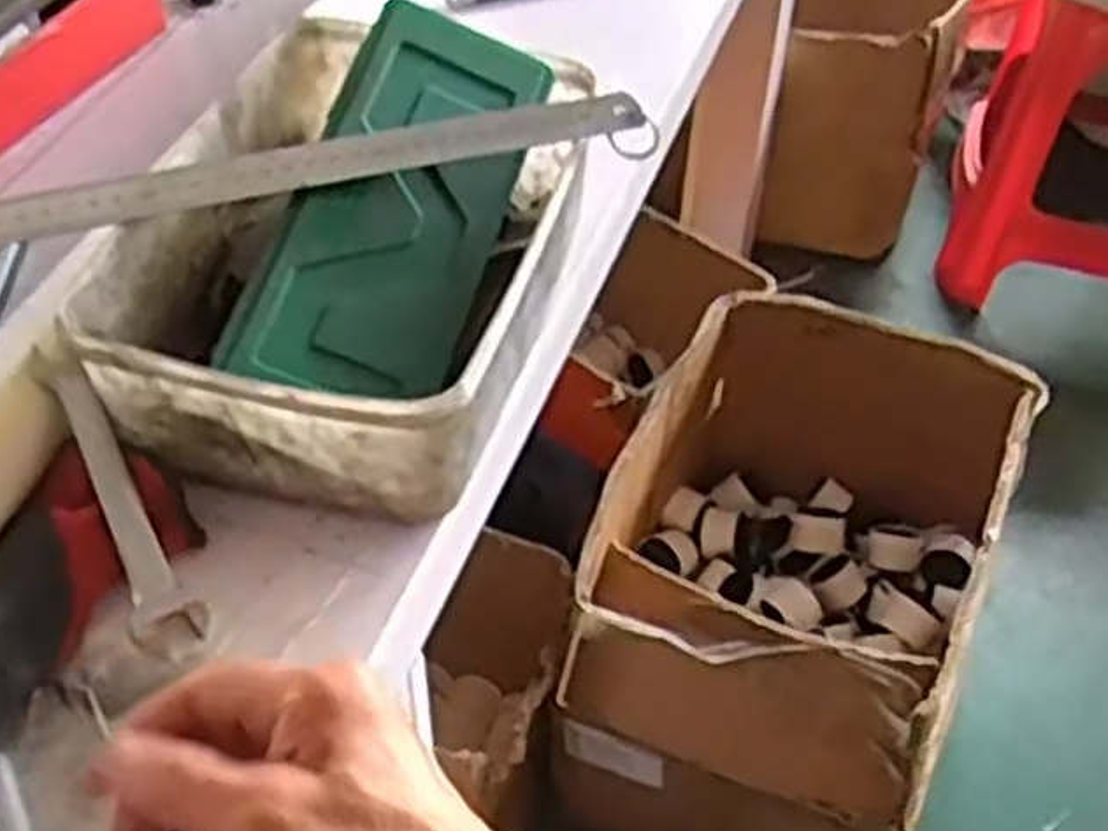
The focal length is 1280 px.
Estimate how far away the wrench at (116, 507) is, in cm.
50.9
